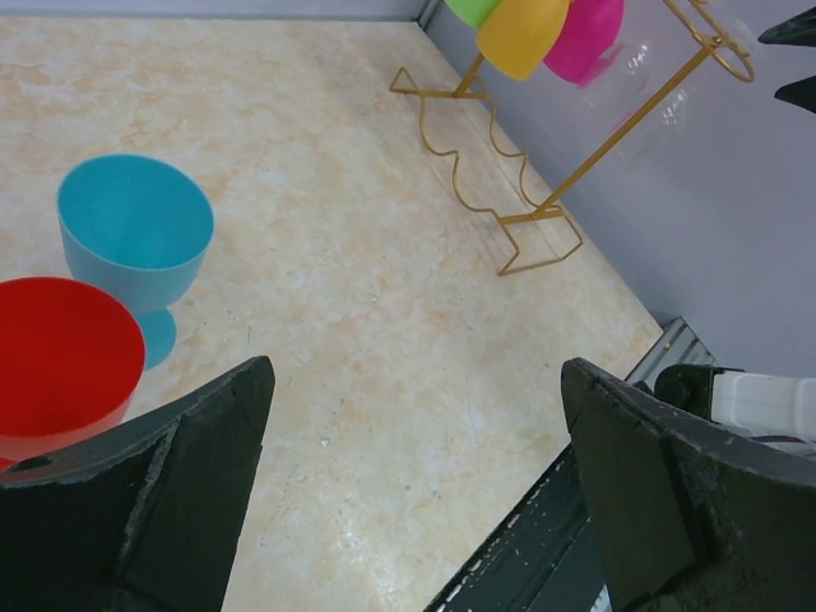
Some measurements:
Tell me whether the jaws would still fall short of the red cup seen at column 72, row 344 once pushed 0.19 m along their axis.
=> No.
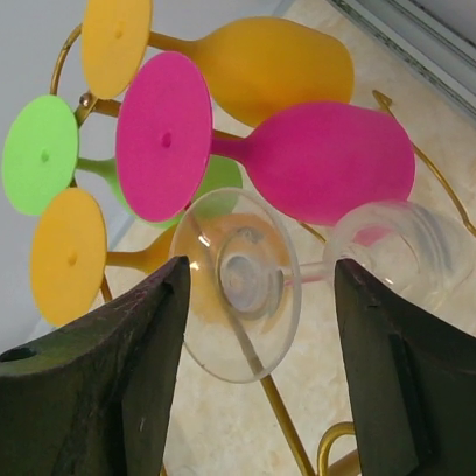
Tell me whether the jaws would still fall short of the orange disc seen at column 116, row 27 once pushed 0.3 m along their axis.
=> No.
